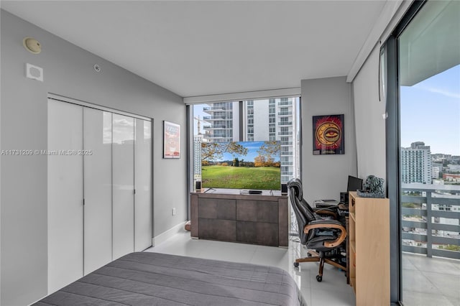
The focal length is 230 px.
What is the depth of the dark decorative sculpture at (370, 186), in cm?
223.2
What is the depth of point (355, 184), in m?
3.05
